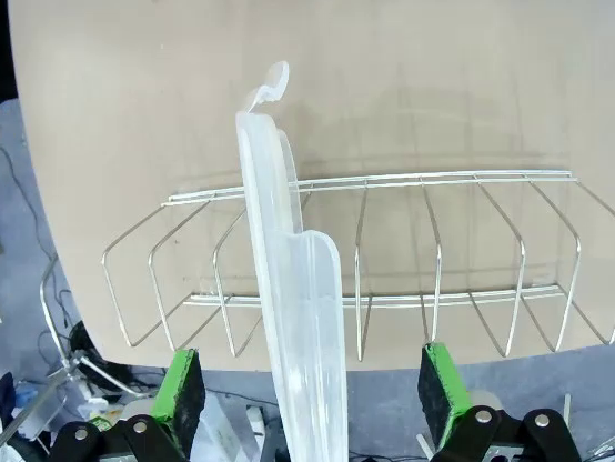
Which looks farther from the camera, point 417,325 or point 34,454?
point 34,454

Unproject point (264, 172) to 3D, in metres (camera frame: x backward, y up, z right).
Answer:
(-0.119, 0.017, -0.013)

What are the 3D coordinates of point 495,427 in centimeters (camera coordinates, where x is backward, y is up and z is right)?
(-8.7, -5.0, 4.8)

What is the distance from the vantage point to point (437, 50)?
232 mm

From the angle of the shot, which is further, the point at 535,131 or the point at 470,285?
the point at 470,285

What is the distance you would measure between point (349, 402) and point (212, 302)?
4.323 ft

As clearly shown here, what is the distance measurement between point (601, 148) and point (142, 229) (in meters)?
0.361

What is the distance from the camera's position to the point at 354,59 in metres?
0.244

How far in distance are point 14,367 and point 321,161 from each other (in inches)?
103.95

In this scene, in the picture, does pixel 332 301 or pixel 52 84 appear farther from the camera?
pixel 52 84

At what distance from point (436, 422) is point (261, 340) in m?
0.238

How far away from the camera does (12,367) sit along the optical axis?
1953 millimetres

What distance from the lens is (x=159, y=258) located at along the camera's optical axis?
0.322m

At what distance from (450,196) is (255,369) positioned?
0.725ft

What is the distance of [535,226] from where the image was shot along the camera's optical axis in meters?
0.258

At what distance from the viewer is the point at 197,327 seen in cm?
33.9

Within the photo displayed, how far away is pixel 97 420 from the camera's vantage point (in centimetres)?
146.4

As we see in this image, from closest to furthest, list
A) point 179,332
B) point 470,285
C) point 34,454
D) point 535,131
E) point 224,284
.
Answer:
point 535,131
point 470,285
point 224,284
point 179,332
point 34,454

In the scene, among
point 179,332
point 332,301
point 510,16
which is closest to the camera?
point 332,301

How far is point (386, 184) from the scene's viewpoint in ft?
0.872

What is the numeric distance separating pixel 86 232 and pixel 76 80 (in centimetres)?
13.6

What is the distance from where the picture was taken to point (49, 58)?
0.276 metres

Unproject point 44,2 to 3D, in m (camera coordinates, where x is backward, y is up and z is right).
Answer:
(-0.258, 0.202, -0.228)
